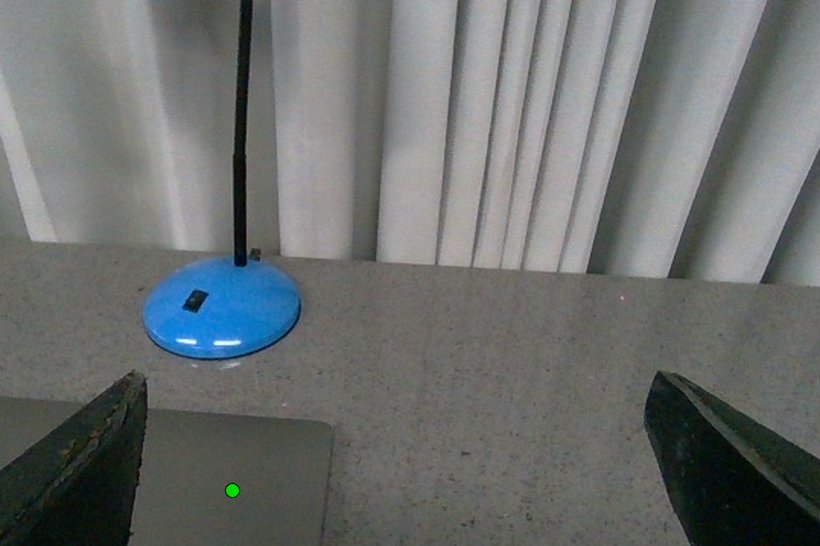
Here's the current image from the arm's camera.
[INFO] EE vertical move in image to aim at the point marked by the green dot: Down.
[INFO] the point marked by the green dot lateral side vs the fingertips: Left.
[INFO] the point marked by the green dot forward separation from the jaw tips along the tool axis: 17.7 centimeters.
